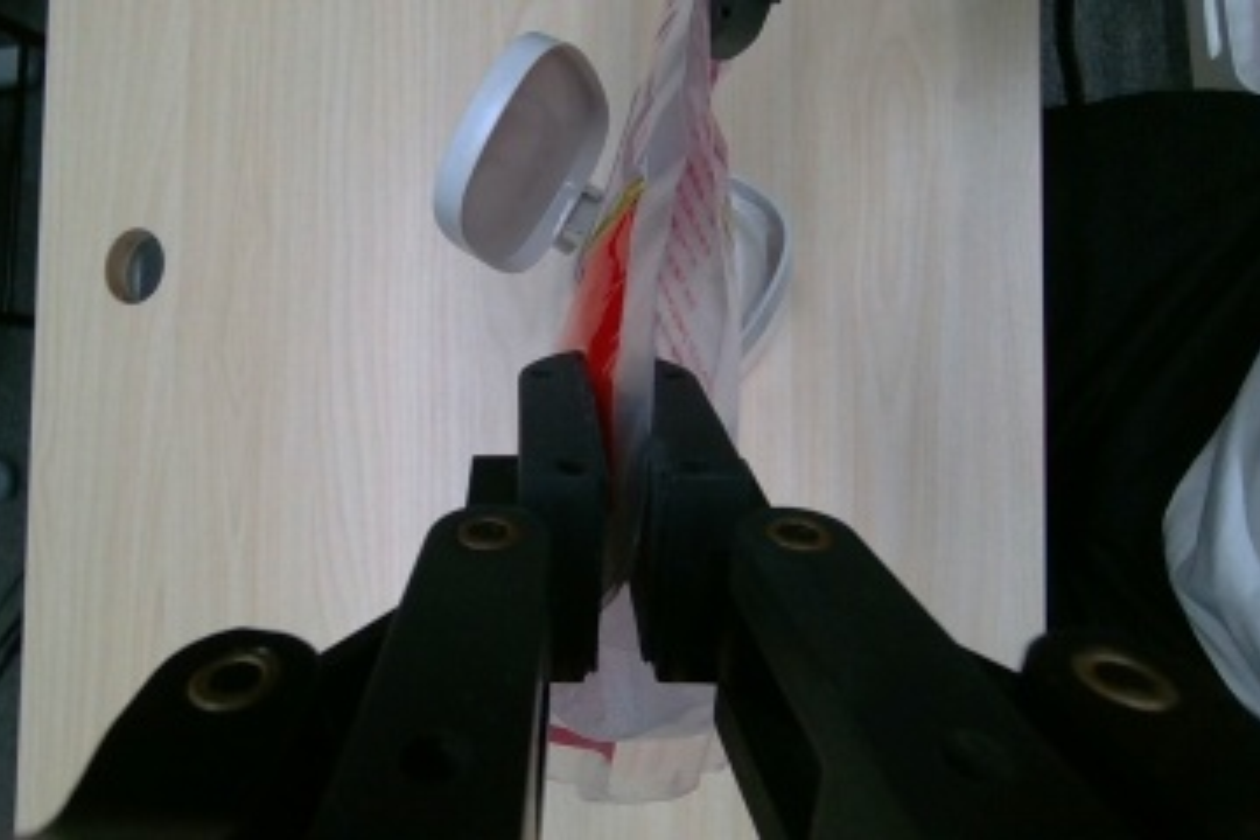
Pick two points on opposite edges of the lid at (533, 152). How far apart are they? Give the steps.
Actual size ≈ 7.3 cm
Opposite edges: (481, 256), (583, 53)
Apparent size = √((583 − 481)² + (256 − 53)²) = 227 px
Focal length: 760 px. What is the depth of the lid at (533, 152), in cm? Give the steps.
Distance from the camera = focal length × actual size / apparent size = 760 × 7.3 / 227 = 24.4 cm
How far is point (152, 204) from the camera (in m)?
0.488
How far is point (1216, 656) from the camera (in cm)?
36.2
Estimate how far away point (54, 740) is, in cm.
49.8
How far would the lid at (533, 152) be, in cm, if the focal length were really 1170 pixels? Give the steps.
Distance from the camera = focal length × actual size / apparent size = 1170 × 7.3 / 227 = 37.6 cm
